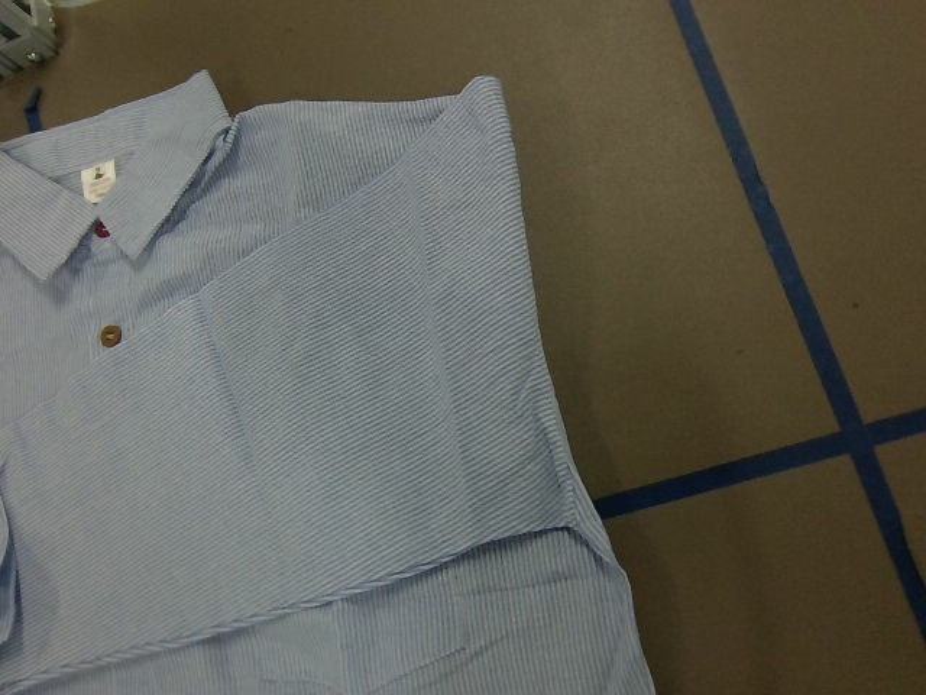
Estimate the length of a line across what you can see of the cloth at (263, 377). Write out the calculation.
True span ≈ 31.1 cm
Edge pixels: (209, 79), (307, 613)
Span in the image = √((307 − 209)² + (613 − 79)²) = 543 px
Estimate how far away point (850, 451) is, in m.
0.295
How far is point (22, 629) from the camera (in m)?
0.358
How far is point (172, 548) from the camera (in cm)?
34.9
